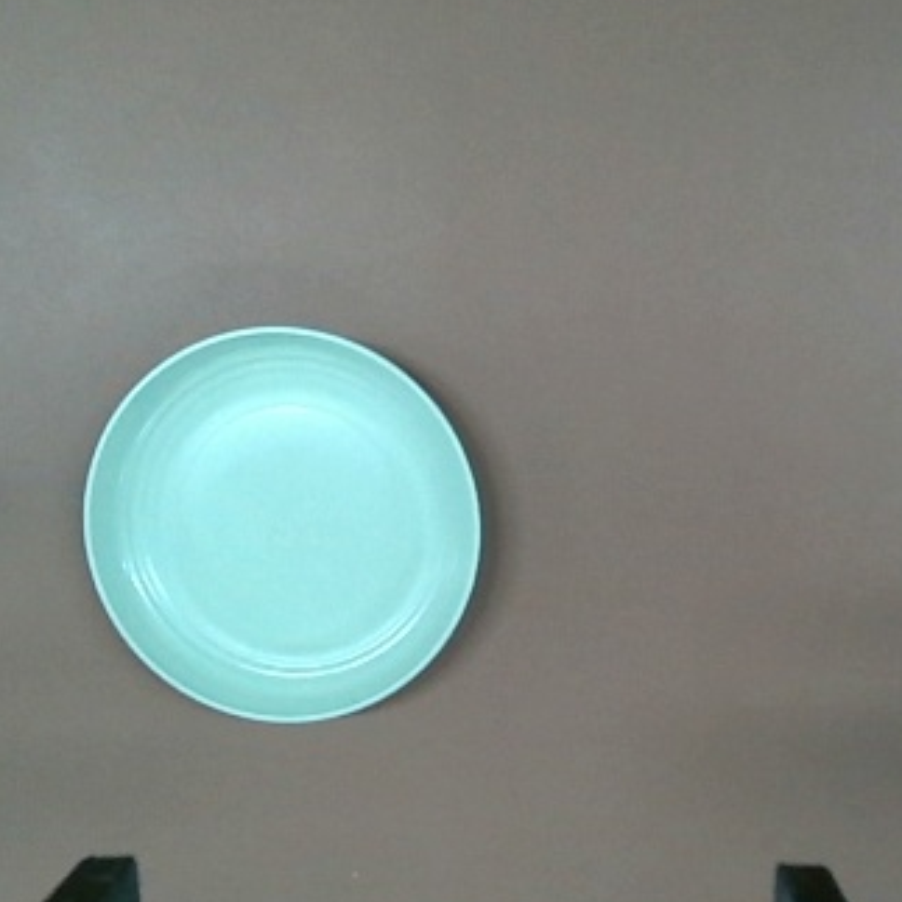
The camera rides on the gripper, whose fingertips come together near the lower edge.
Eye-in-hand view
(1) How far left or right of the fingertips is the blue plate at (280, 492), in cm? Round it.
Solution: left by 12 centimetres
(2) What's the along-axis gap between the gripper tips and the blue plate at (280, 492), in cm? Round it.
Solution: 39 centimetres
